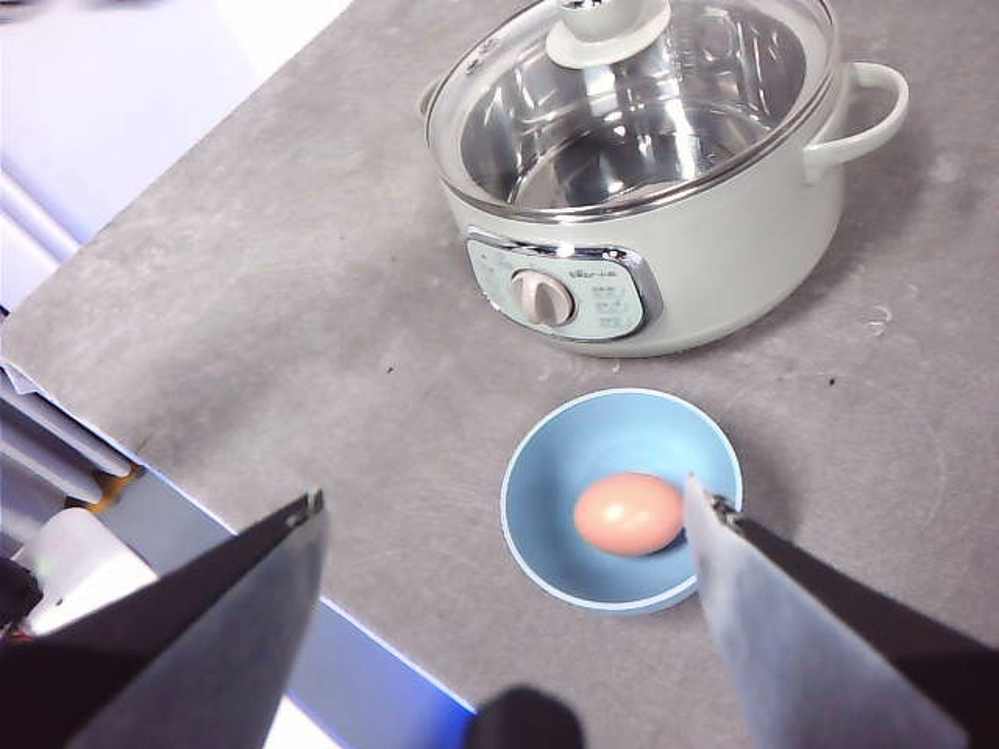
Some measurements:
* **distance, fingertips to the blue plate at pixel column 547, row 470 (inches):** 10.3
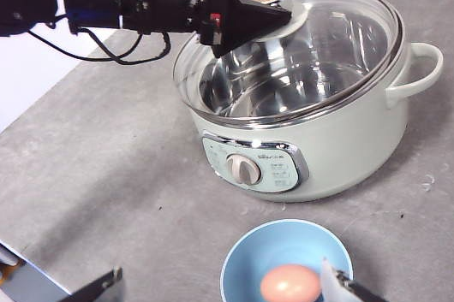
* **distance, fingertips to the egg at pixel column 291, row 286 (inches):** 9.1
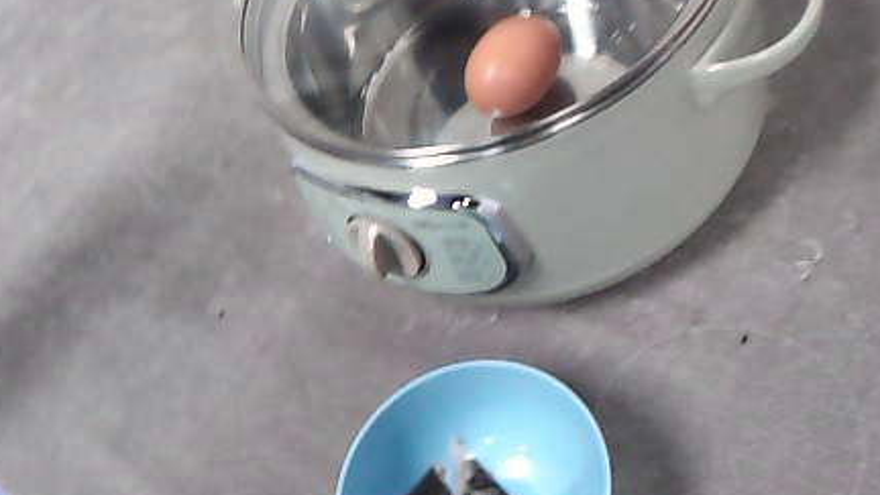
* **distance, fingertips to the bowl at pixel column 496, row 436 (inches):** 11.8
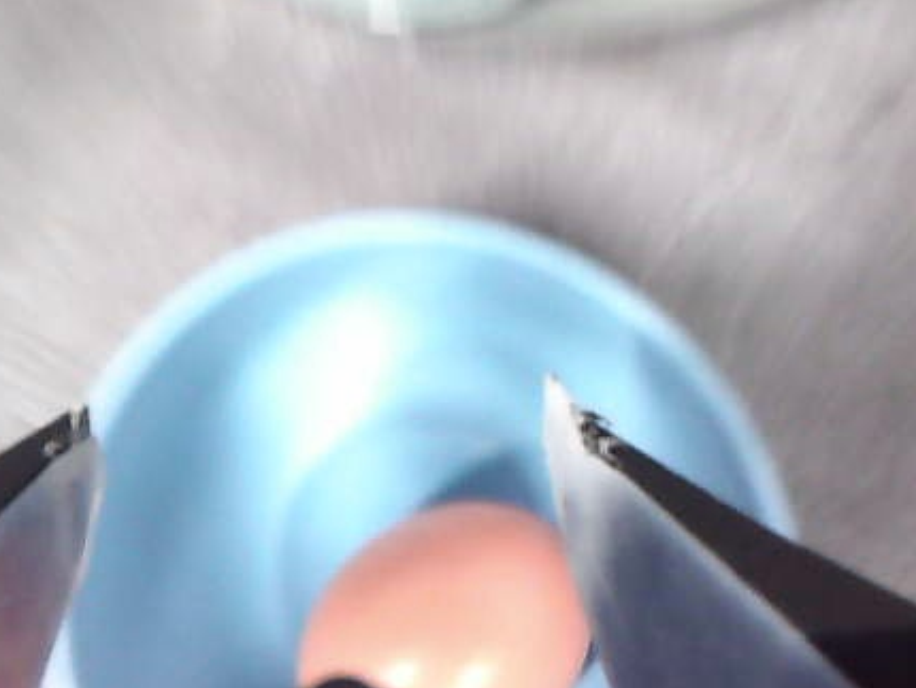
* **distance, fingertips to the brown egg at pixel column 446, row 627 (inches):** 2.0
